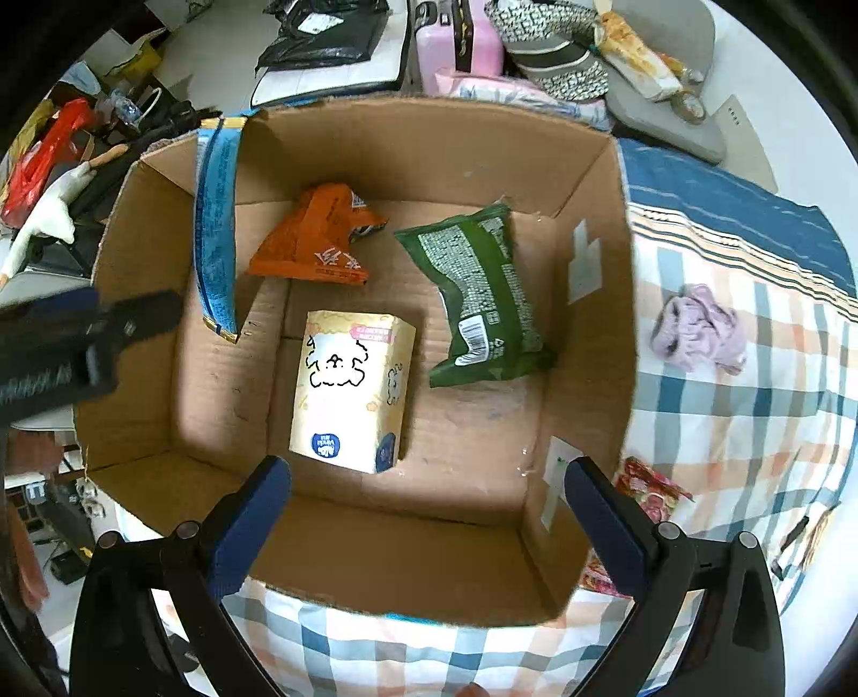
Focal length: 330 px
(1) Is pulling the red patterned packet seen at [649, 488] to the right in the photo a way to move it away from the green packet seen at [483, 301]?
A) no
B) yes
Solution: B)
(2) In the camera image, is it false that the green packet seen at [483, 301] isn't on the long blue packet seen at [215, 231]'s left?
A) no
B) yes
Solution: A)
(3) If a tape measure were stretched from the long blue packet seen at [215, 231] to the red patterned packet seen at [649, 488], which way would it unroll in the image, right or left?
A) right
B) left
Solution: A)
(4) For the longest reach from an image edge to the open cardboard box seen at [585, 177], should the arm enter from the right or left edge?
A) right
B) left
Solution: B)
(5) Panning which way, right or left, would bring the open cardboard box seen at [585, 177] through the centre of the view before it exits?
A) left
B) right
Solution: B)
